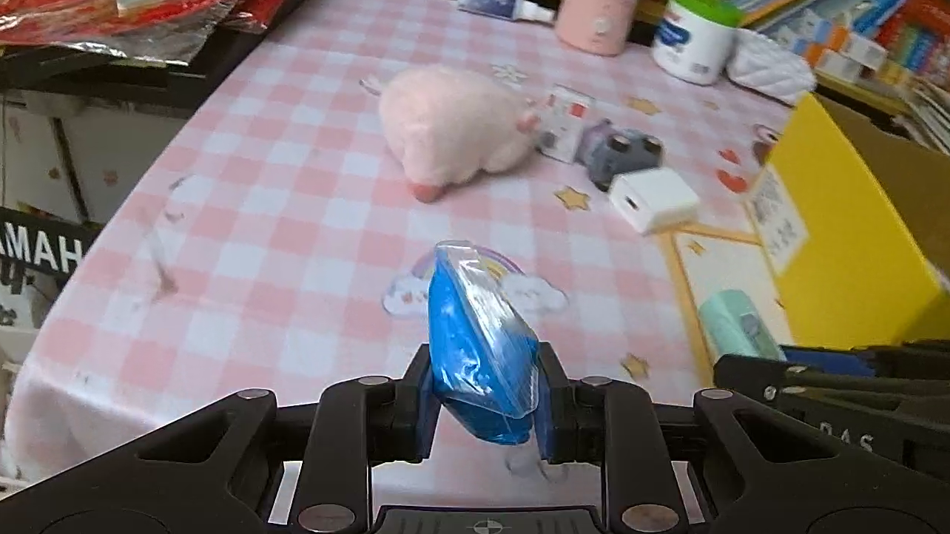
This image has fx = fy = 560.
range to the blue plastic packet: 125mm
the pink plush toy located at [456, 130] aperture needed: 98mm
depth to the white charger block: 383mm
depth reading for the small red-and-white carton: 410mm
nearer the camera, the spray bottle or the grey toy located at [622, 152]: the grey toy
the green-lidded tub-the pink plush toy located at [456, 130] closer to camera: the pink plush toy
